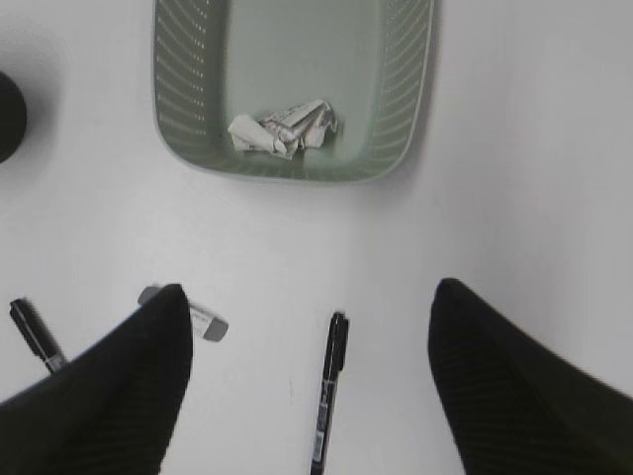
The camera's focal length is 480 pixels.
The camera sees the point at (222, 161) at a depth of 33 cm.
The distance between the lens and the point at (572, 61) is 36 cm.
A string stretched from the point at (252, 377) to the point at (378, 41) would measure 26 cm.
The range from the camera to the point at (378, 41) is 35 cm.
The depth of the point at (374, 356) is 36 cm.
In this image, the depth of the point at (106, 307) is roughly 35 cm.
